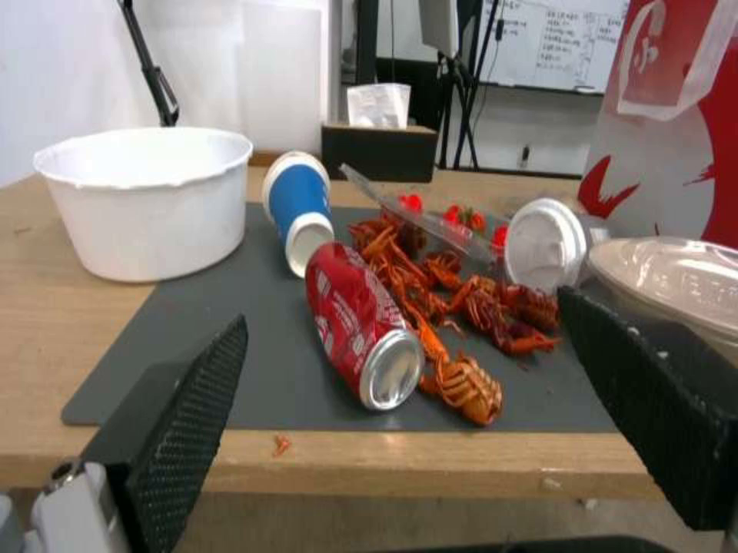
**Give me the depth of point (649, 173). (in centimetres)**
49.1

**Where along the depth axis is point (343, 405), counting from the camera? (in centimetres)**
29.5

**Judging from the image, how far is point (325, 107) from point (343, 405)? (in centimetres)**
60.7

